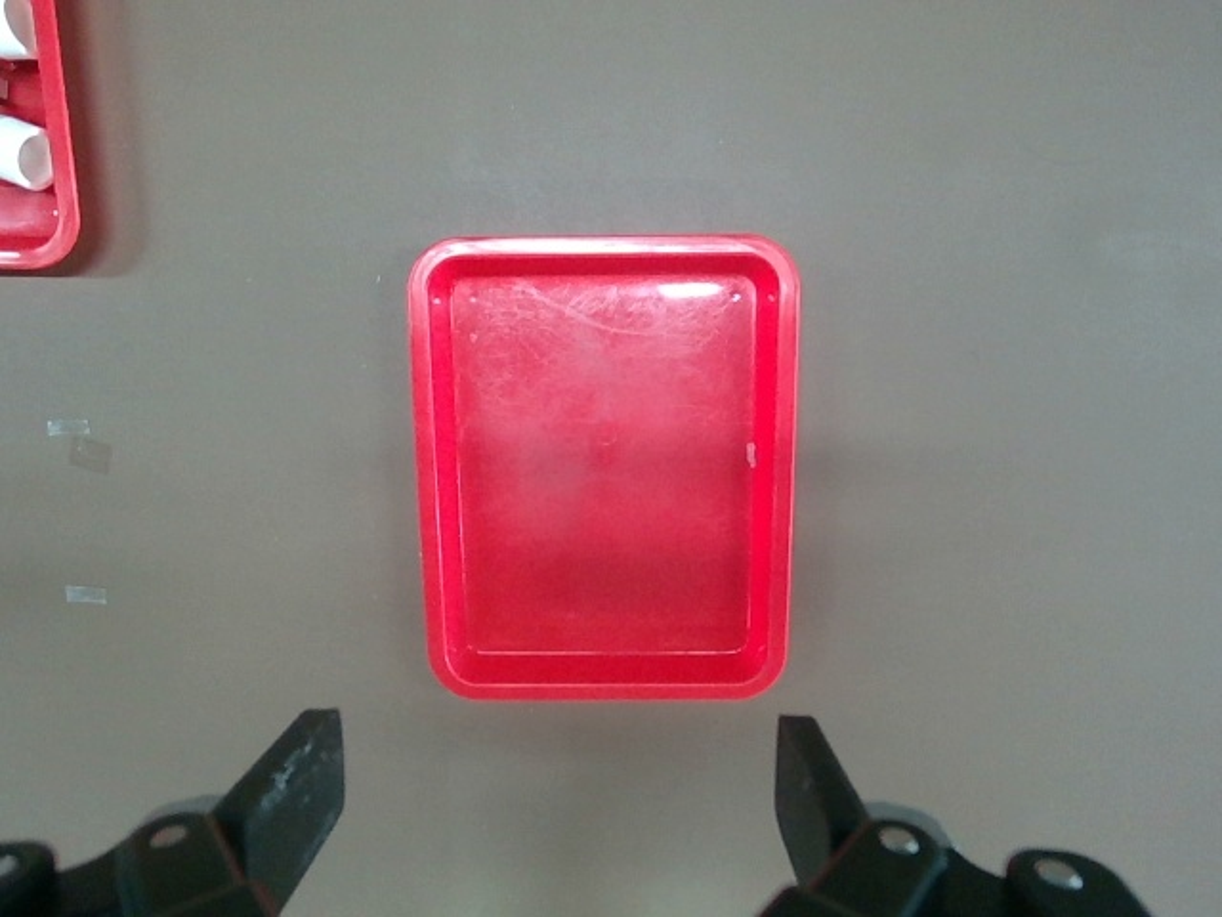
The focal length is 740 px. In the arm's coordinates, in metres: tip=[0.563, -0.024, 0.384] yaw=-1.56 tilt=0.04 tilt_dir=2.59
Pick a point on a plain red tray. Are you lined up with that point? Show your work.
Plain red tray: pixel (602, 461)
Going straight down, the gripper lands at: (607, 462)
Offset right in the image ≈ -0.004 m
Offset up in the image ≈ 0.001 m
Image right, in the arm's axes = (cos(yaw), sin(yaw)) = (cos(-1.56), sin(-1.56)) = (0.011, -1.000)
Image up, in the arm's axes = (-sin(yaw), cos(yaw)) = (1.000, 0.011)
Move = offset right · image right + offset up · image up = -0.004 · (0.011, -1.000) + 0.001 · (1.000, 0.011) = (0.001, 0.004) m
New position = tip + move = (0.563, -0.024) + (0.001, 0.004) = (0.564, -0.020) m
Length of the move = √(0.001² + 0.004²) = 0.004 m
Lined up (within 0.02 m)? 0.004 < 0.02, so yes
